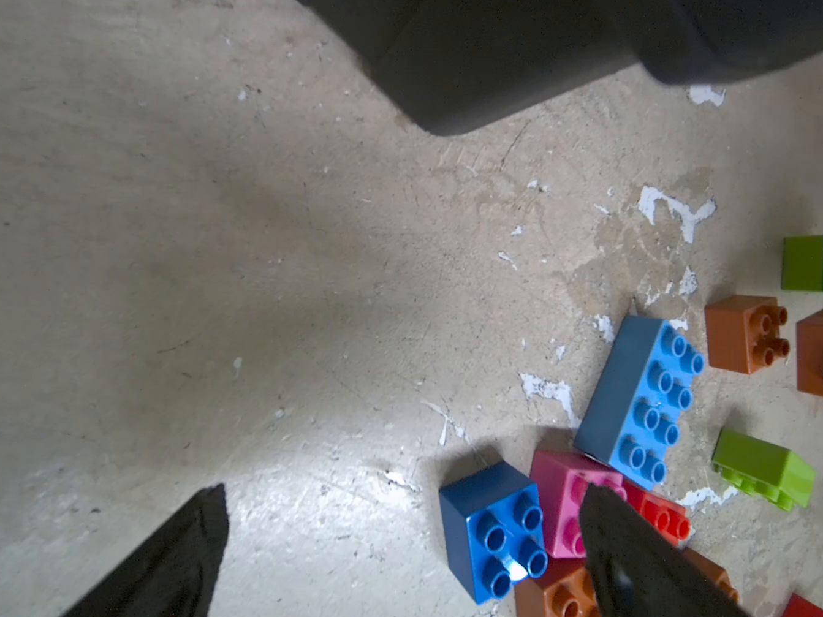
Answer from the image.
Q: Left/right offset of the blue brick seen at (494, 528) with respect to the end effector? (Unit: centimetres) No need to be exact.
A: 3 right
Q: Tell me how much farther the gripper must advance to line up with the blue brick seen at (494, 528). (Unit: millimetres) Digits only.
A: 27
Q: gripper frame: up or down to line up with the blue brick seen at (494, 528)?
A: down
